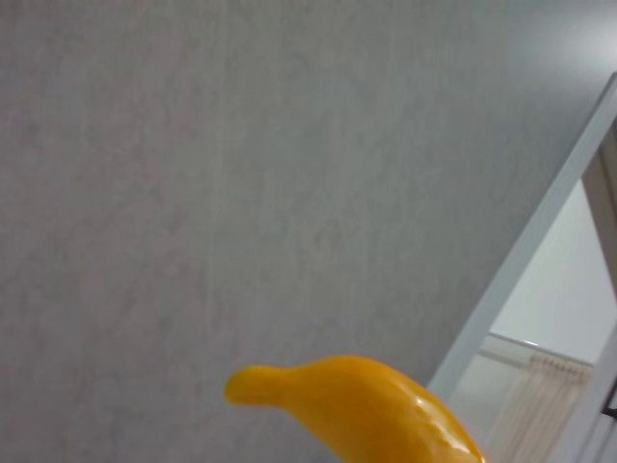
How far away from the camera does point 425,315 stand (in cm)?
91.2

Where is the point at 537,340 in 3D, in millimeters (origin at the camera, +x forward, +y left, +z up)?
(1640, -652, -294)

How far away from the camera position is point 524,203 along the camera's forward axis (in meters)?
1.016

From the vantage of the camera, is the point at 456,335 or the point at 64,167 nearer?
the point at 64,167

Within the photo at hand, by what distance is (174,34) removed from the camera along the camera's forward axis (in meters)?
0.567

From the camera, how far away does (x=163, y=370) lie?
61.4 cm

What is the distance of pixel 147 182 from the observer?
22.44 inches

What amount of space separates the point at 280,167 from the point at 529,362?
48.07 inches

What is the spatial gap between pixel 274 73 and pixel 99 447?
424 mm

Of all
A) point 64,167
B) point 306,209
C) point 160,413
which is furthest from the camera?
point 306,209

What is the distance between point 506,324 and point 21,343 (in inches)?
53.63

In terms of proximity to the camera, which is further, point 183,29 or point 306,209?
point 306,209

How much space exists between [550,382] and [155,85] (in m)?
1.390

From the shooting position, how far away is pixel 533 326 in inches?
63.89

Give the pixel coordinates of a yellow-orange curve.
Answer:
(371, 409)

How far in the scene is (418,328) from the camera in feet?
2.974

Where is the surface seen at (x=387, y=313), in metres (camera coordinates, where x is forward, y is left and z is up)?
(0.857, -0.124, -0.115)

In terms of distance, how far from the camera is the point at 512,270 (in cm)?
100.2
